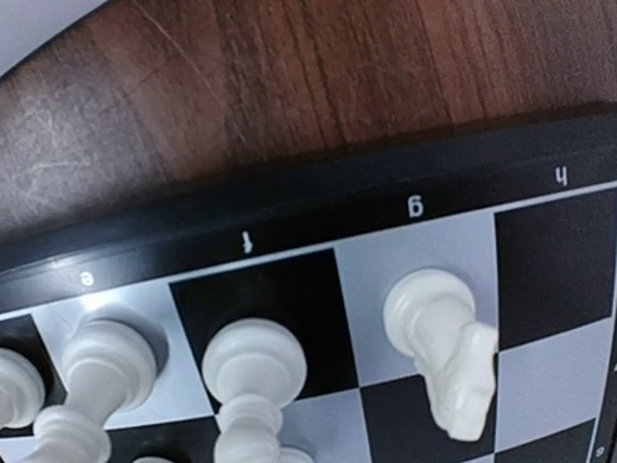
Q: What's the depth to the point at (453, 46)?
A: 92 mm
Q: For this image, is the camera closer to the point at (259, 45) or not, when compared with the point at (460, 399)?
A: no
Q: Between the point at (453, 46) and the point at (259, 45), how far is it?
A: 40 mm
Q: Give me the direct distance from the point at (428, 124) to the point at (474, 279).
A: 33 mm
